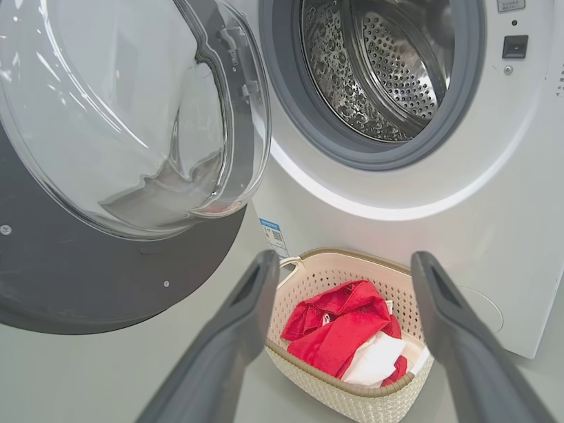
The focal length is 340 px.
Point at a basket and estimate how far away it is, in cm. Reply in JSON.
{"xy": [327, 266], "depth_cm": 63.7}
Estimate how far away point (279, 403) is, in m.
0.566
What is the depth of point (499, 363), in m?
0.071
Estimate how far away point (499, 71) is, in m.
0.348
